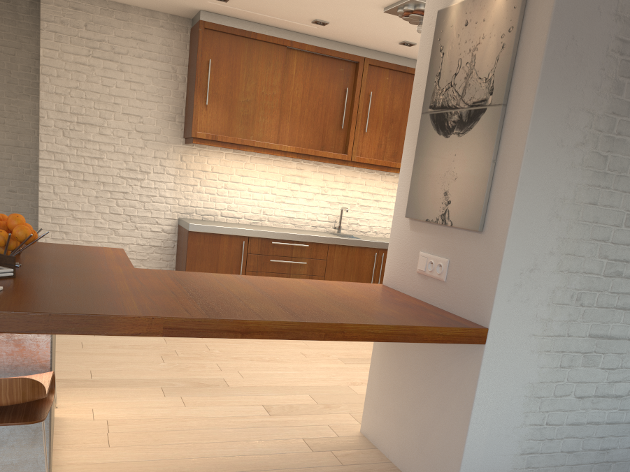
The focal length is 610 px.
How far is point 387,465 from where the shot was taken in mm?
3145

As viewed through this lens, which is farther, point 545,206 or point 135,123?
point 135,123

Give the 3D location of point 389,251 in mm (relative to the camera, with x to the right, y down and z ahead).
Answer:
(421, 86, 3467)

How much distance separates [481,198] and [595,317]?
79cm

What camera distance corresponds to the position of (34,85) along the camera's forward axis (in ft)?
24.0

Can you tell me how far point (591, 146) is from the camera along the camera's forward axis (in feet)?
8.69

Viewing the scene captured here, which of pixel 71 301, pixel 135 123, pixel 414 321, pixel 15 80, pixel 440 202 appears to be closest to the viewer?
pixel 71 301

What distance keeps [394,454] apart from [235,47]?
4294mm

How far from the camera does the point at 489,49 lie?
110 inches

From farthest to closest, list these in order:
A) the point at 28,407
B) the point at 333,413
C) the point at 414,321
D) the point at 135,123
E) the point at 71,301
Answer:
1. the point at 135,123
2. the point at 333,413
3. the point at 414,321
4. the point at 71,301
5. the point at 28,407

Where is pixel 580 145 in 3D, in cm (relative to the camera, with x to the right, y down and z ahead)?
(110, -37, 263)

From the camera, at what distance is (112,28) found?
20.0 ft

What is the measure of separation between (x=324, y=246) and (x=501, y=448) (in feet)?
12.9

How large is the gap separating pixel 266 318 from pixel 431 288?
1.10 metres

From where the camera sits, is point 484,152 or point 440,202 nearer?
point 484,152

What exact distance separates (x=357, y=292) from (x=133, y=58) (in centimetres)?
413

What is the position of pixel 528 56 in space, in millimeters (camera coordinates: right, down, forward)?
(851, -703, 2581)

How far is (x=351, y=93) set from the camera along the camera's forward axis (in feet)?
21.7

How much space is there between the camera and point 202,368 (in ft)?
14.6

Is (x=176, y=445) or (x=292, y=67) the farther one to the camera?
(x=292, y=67)

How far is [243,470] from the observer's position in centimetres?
289

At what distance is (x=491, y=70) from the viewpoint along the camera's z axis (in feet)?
9.05

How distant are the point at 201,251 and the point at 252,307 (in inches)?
146
